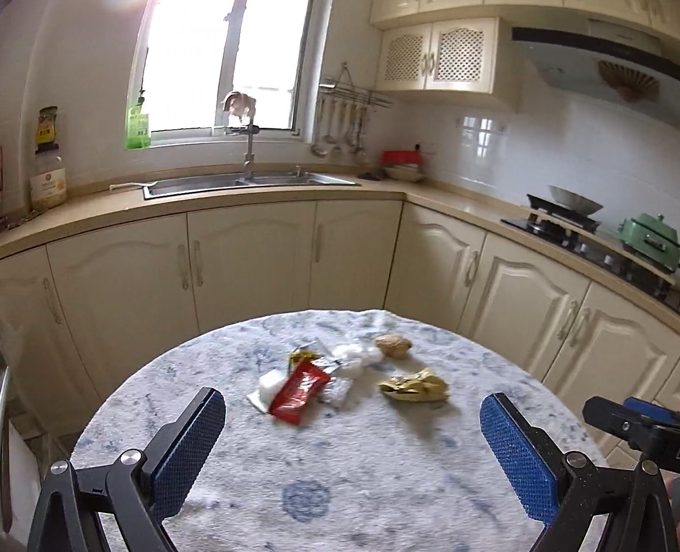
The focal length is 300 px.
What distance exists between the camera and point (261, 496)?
0.624 ft

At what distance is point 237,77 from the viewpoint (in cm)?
125.2

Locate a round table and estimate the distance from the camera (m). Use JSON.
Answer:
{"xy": [330, 498], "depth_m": 0.197}

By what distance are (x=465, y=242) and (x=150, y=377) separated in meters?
1.07

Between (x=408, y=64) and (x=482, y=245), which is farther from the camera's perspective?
(x=408, y=64)

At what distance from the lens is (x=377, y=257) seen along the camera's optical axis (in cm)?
133.1

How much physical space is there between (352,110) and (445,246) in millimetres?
1000

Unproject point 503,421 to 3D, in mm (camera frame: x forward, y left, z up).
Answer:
(87, -57, -50)

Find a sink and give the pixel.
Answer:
[247,183]

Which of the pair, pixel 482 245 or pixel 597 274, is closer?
pixel 597 274

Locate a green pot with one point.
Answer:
(650, 242)

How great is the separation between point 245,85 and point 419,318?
145.1 centimetres

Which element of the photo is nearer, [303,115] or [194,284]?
[194,284]

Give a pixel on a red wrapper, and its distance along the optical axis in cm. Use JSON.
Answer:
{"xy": [299, 391], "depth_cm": 29.1}

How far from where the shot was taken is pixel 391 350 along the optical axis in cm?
37.1

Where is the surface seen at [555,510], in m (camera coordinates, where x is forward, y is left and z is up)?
(0.047, -0.057, -0.060)

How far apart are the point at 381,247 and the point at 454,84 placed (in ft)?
2.99

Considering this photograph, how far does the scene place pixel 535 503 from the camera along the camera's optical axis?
56mm

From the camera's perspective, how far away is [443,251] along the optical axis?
3.822 feet

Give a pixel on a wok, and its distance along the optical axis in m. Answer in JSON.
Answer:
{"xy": [577, 198], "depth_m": 0.853}

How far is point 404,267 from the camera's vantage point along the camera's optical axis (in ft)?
4.44

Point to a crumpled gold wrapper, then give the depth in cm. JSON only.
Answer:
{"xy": [414, 386], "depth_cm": 30.0}

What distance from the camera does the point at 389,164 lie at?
1.77m
